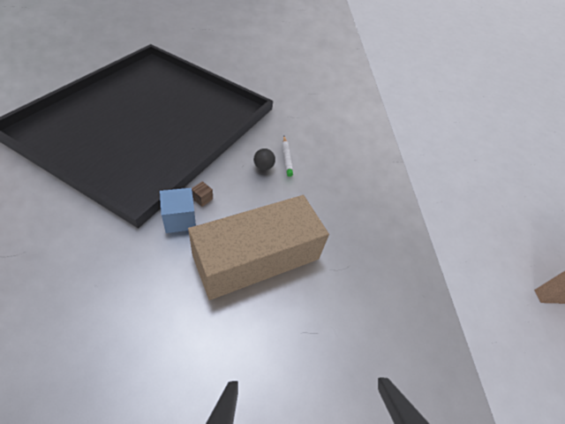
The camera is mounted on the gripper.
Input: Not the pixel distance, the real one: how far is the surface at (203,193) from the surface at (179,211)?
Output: 5.2 cm
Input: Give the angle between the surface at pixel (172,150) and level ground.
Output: 0°
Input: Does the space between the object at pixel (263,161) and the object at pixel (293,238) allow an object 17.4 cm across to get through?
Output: nope
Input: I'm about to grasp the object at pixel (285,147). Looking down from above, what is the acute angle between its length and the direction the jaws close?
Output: 86°
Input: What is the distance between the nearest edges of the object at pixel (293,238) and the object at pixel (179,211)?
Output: 3.4 cm
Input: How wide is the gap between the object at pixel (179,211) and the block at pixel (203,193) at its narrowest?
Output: 0.7 cm
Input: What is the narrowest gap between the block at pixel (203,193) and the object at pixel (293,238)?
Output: 6.5 cm
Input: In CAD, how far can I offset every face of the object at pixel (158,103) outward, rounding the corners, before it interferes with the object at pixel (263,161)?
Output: 4.9 cm
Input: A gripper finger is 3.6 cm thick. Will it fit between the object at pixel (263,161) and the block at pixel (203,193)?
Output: yep
